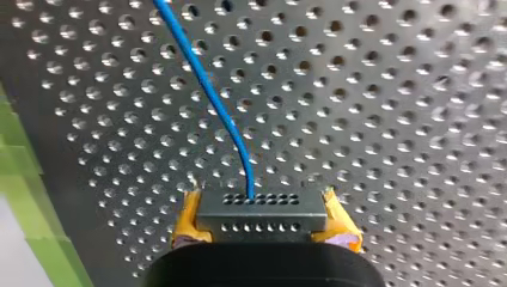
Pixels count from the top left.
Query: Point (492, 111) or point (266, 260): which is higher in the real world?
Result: Of point (492, 111) and point (266, 260), point (266, 260) is higher.
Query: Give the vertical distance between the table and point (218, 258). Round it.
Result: Point (218, 258) is 0.16 metres above the table.
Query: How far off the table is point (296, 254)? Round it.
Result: Relative to the table, the height of point (296, 254) is 0.16 metres.
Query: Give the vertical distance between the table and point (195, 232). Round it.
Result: Relative to the table, the height of point (195, 232) is 0.13 metres.
